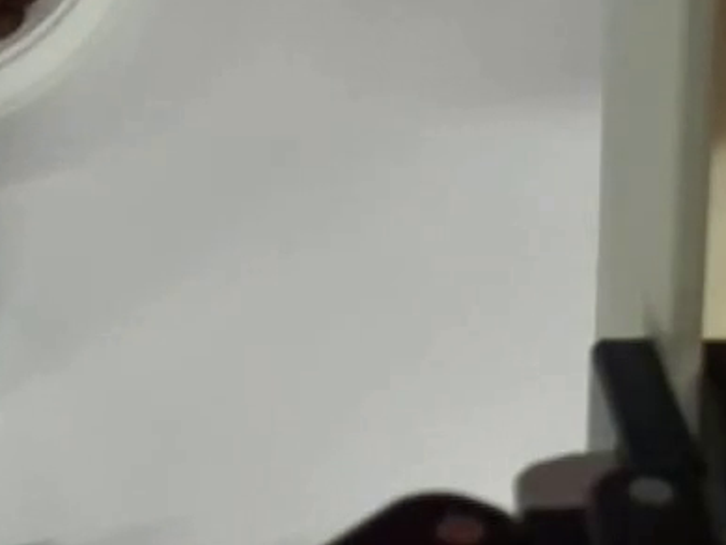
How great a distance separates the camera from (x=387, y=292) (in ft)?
1.192

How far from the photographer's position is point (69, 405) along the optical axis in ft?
1.259

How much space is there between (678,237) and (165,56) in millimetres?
231

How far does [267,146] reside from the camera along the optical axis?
360 millimetres

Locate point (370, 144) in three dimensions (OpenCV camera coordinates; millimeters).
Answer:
(2, -33, 356)

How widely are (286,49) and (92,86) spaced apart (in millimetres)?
53

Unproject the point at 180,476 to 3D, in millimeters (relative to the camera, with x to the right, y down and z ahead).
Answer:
(-50, 57, 383)

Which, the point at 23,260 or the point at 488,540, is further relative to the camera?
the point at 23,260

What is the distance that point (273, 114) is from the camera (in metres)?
0.358

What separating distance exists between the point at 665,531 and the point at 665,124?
0.051 m

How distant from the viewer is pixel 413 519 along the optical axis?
0.122m

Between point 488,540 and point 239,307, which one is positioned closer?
point 488,540

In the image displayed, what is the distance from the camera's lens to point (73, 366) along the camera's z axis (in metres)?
0.381

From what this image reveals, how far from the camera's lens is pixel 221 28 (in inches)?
13.98

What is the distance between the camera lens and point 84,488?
0.388 meters

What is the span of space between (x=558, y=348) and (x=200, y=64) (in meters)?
0.120

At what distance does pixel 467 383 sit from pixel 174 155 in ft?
0.323

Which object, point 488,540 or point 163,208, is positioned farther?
point 163,208

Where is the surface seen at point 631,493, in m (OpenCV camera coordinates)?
(0.025, 0.021, 0.127)

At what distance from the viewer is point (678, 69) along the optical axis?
144 millimetres

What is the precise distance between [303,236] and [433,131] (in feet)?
0.147
